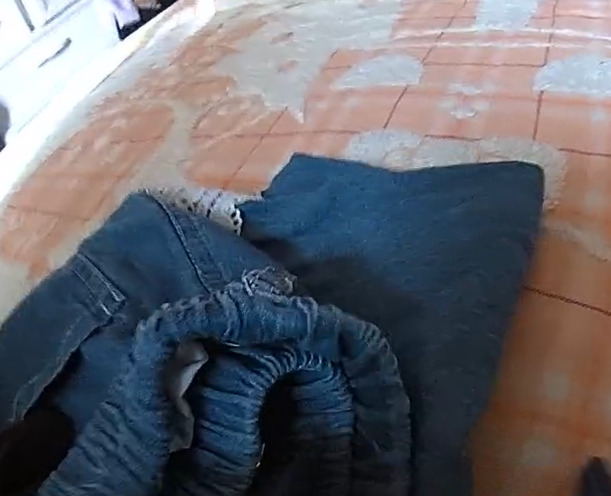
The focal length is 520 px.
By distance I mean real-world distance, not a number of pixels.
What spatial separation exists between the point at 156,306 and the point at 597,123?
19.2cm

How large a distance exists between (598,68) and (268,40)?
0.973 ft

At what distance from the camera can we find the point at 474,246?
0.469 feet

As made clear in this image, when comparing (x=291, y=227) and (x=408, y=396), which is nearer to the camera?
(x=408, y=396)

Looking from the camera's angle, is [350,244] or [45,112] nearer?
[350,244]

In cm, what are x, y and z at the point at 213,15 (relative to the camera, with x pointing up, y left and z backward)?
(29.9, 13.1, -62.0)

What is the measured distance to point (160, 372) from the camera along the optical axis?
0.360 feet

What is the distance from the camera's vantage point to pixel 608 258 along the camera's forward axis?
0.492 ft

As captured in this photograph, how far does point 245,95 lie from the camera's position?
36.3cm

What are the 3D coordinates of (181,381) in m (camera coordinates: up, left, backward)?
(-0.028, 0.029, -0.112)

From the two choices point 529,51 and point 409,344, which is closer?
point 409,344

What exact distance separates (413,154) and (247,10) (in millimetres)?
441

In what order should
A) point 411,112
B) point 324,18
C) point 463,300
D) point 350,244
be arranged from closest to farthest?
1. point 463,300
2. point 350,244
3. point 411,112
4. point 324,18

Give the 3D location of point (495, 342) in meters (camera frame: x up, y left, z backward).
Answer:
(-0.024, -0.049, -0.125)

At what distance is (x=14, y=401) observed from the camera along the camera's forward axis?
150mm

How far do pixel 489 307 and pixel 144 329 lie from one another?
8.7 cm

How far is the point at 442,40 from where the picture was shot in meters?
0.318

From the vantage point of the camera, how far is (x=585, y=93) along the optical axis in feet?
0.722

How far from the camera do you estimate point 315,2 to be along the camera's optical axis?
49.2 centimetres

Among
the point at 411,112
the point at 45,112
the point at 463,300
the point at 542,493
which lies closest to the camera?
the point at 542,493

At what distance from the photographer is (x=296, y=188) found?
20.2 centimetres

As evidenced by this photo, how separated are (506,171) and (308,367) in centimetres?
9.7
